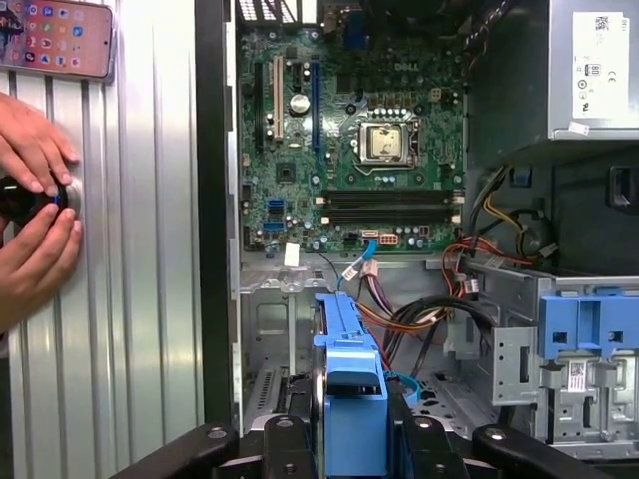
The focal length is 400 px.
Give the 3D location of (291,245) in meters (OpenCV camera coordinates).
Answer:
(-0.028, 0.002, 0.385)

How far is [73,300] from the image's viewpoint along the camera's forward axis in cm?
44.8

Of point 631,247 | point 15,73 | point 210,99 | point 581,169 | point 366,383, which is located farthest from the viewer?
point 15,73

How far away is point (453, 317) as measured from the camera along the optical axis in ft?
1.31

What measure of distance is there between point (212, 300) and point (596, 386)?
29.7cm

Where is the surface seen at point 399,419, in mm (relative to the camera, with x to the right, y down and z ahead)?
(24, 52, 116)

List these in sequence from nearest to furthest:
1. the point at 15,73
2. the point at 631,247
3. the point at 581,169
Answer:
the point at 631,247 → the point at 581,169 → the point at 15,73

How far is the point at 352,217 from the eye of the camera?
16.82 inches

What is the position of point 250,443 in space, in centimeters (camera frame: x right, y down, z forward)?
(-1.9, 5.4, 10.6)

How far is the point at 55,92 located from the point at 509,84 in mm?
470

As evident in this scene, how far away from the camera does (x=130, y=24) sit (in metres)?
0.43

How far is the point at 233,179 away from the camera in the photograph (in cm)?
28.1

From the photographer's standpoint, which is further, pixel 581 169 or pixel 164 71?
pixel 164 71

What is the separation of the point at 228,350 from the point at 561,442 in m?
0.27

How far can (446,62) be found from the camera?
424 millimetres

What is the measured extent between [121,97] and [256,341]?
0.31m

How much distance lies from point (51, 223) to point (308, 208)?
0.884ft

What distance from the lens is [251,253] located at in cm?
43.3

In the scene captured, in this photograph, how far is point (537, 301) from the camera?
0.972 feet

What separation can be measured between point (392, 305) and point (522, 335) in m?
0.17

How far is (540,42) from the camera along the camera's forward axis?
29.9cm

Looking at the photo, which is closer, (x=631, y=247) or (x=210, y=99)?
(x=210, y=99)

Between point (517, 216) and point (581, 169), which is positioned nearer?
point (581, 169)
